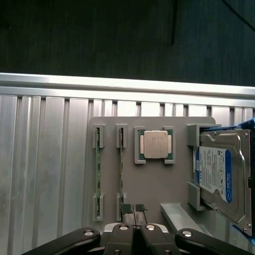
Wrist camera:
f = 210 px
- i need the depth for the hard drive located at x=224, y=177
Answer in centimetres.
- About 24.0 cm from the camera.
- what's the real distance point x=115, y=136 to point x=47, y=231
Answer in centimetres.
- Estimated: 19.2 cm.
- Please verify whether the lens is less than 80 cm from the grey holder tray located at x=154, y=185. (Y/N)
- Y
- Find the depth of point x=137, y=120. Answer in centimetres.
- Looks like 34.4 cm.
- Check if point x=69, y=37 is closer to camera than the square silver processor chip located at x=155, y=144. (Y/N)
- N
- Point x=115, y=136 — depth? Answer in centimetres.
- 34.0 cm or so.
